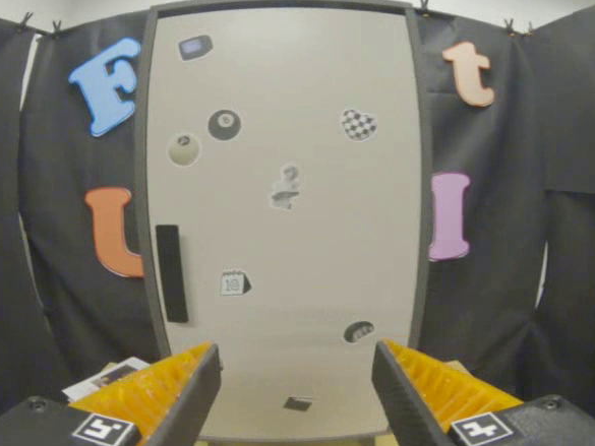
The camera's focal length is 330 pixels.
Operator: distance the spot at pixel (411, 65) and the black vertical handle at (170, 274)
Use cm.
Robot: 46.2
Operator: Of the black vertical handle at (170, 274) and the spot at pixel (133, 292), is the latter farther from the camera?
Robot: Yes
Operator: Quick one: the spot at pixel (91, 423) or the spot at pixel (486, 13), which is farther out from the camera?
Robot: spot at pixel (486, 13)
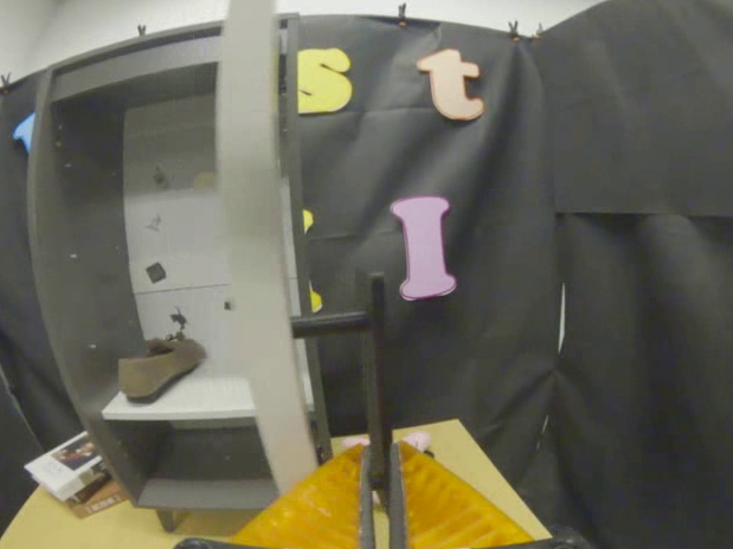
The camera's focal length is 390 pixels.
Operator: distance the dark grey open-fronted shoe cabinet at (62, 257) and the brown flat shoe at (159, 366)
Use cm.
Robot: 25.7
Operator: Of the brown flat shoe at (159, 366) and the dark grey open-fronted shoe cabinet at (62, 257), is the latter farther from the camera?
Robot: No
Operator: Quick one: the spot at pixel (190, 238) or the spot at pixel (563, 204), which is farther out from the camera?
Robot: spot at pixel (563, 204)
